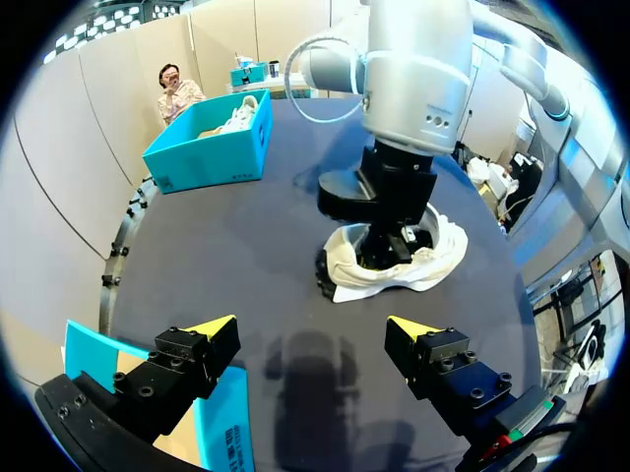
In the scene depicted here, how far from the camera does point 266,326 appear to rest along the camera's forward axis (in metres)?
0.294

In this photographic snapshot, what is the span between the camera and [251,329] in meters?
0.291

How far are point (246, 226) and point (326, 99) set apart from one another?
82.4 centimetres

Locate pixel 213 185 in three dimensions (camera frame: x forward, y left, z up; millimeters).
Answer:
(476, 255, 143)

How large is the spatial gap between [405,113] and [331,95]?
2.301 meters

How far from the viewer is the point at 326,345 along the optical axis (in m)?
0.279

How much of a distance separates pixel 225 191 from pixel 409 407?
1.879 feet

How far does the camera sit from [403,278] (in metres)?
0.280

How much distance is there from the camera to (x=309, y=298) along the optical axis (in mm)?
322

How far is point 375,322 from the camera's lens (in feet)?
0.979

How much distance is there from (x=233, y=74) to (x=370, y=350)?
1.974 meters

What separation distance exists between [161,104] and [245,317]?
6.598ft

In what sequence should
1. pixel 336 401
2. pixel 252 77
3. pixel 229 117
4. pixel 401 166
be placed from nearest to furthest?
1. pixel 401 166
2. pixel 336 401
3. pixel 229 117
4. pixel 252 77

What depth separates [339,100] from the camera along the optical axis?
0.844 m

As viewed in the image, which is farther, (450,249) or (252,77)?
(252,77)

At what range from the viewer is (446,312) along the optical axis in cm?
29.9

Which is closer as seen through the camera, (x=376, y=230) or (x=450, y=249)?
(x=376, y=230)

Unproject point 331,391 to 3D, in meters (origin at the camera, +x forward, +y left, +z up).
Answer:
(0.239, -0.026, -0.215)

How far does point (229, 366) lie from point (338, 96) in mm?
2431

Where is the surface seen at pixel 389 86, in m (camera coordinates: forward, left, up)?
(0.120, -0.059, 0.120)

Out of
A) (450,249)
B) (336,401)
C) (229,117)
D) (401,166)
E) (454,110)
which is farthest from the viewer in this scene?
(229,117)

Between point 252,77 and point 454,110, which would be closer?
point 454,110

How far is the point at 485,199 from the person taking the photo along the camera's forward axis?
5.309ft
